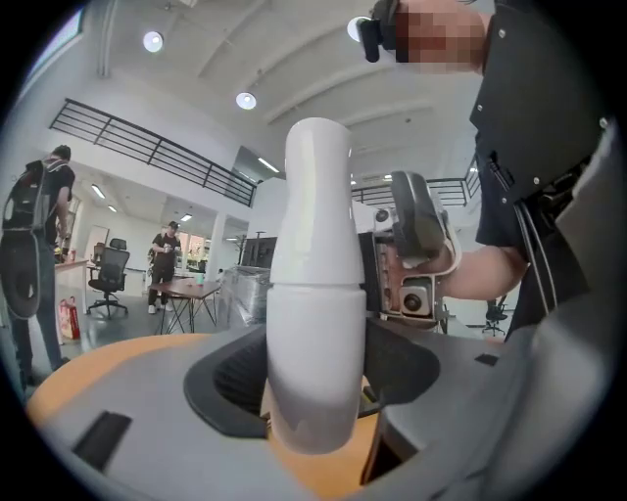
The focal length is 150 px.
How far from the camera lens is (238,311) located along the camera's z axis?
64.18 inches

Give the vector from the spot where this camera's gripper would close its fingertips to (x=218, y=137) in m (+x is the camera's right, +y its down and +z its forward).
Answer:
(-3.902, -4.616, 4.578)

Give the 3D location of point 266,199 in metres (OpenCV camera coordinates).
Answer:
(-1.809, -1.897, 5.560)

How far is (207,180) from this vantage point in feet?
14.914

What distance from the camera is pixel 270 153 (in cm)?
673.9

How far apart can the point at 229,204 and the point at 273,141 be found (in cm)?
430.7

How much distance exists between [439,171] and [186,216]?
1338.6cm

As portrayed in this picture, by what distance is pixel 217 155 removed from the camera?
190.08 inches

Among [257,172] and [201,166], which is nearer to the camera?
[201,166]

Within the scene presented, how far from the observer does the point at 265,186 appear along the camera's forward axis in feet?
19.059

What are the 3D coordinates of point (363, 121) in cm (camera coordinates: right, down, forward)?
(230.5, -564.4, 527.1)

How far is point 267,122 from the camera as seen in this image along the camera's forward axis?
19.280ft

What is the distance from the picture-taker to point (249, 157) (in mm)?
6840

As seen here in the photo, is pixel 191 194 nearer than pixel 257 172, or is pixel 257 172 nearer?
pixel 191 194

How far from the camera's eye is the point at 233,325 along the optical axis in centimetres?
162.9

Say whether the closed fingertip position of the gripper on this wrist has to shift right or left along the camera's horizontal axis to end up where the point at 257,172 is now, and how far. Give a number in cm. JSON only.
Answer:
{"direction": "left", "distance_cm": 336.1}

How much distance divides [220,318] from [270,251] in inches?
96.60

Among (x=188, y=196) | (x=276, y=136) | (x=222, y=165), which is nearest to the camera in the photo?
(x=188, y=196)

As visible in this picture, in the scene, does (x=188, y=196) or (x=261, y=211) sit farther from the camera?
(x=261, y=211)

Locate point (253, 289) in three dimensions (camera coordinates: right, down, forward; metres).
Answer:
(-0.713, 0.510, 1.667)

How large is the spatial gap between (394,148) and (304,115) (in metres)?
4.780

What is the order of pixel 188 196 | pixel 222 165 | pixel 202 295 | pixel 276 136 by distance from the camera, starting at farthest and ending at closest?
pixel 276 136 → pixel 222 165 → pixel 188 196 → pixel 202 295

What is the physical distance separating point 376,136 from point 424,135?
2325 mm

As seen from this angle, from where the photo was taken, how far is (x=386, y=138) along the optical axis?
5834 mm

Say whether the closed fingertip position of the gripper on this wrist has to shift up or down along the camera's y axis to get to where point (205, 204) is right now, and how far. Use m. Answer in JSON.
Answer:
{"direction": "up", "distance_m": 1.567}

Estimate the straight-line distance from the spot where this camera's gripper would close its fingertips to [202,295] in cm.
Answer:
232.0

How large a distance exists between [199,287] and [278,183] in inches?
180.45
